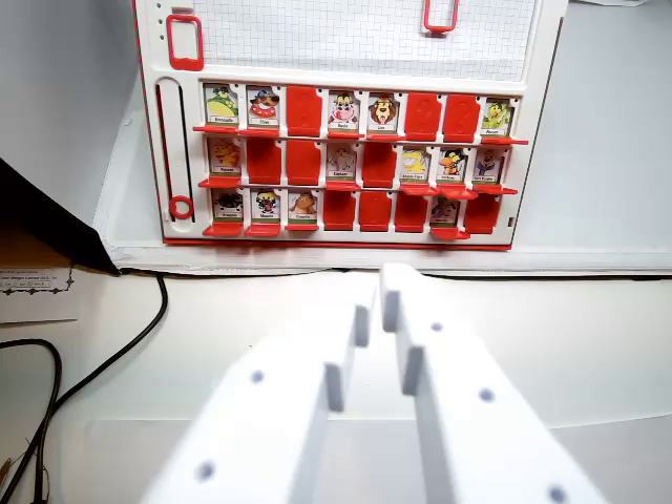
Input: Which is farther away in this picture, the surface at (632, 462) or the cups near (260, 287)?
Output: No cups in view, so I can't say.
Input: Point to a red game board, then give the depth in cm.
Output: (336, 158), 30.3 cm
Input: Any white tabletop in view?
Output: yes
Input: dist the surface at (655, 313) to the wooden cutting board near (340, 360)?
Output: This photo doesn't show any wooden cutting board.
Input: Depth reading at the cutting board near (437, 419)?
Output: I can't see the cutting board here.
